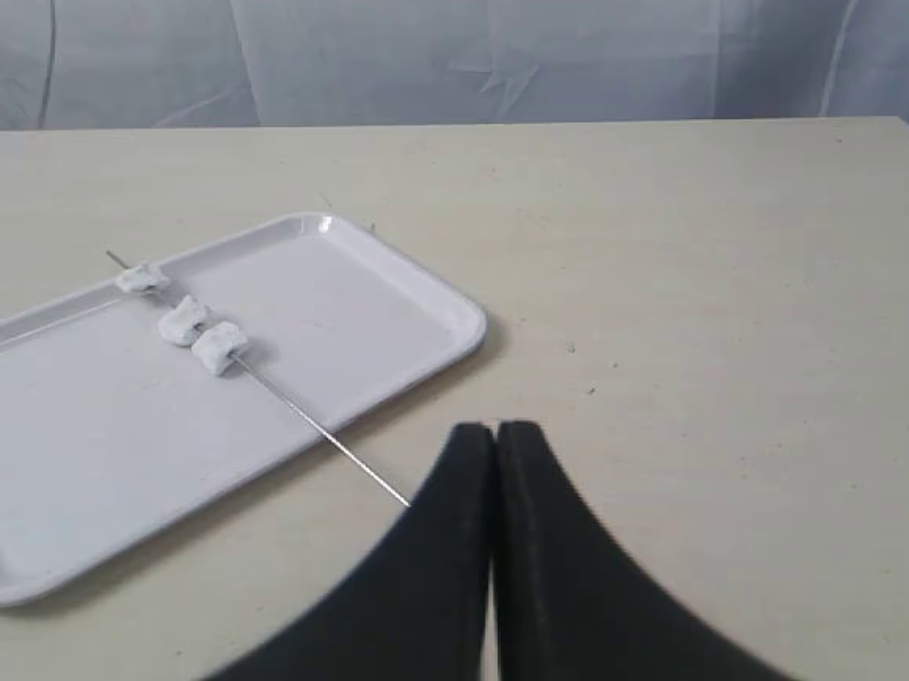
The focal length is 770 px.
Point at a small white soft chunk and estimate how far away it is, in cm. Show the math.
Location: (225, 339)
Edge pixels: (203, 362), (237, 328)
Size in the image = sqrt((237 - 203)^2 + (362 - 328)^2) = 48 px
Real size ≈ 2.6 cm
Distance from the camera = focal length * real size / size in the image = 770 * 2.6 / 48 = 41.7 cm
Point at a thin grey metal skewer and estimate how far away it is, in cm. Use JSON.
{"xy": [159, 295], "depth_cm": 46.1}
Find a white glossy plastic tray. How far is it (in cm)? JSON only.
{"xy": [123, 438], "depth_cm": 36.2}
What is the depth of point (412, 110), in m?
0.779
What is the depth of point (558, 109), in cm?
77.4
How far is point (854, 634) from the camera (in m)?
0.277
